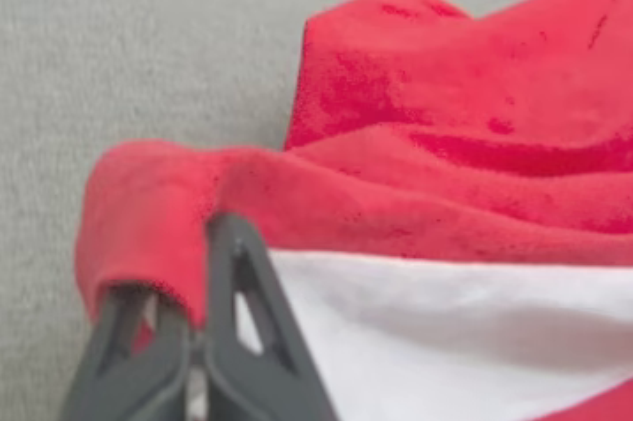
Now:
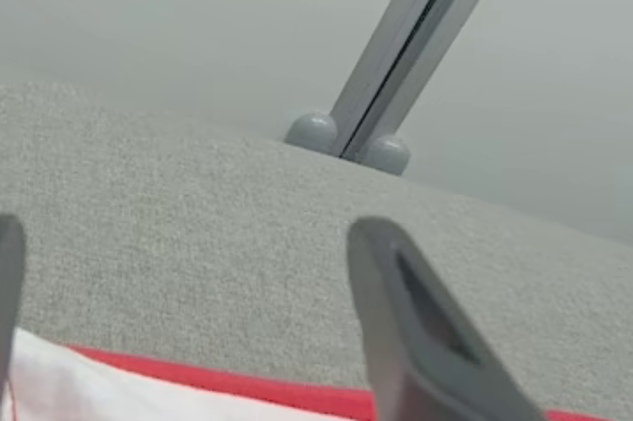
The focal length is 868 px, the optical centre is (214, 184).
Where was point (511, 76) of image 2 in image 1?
out of view
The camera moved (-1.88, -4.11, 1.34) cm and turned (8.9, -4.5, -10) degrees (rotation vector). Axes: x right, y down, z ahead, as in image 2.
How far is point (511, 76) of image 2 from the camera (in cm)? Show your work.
Match in image 1: out of view, so can't triangulate
Estimated depth ≈ 72.3 cm
